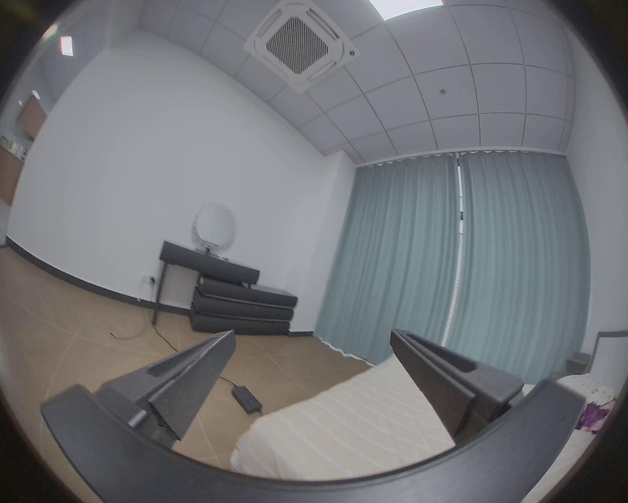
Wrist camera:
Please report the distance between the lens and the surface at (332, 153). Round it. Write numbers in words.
Nine feet.
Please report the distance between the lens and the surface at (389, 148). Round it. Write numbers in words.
Seven feet.
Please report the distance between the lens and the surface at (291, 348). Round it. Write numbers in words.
Six feet.
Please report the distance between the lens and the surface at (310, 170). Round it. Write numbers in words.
Nine feet.
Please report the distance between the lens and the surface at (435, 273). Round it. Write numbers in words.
Five feet.
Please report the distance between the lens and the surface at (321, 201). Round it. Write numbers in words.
Eight feet.
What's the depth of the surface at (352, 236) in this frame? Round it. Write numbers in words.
Eight feet.
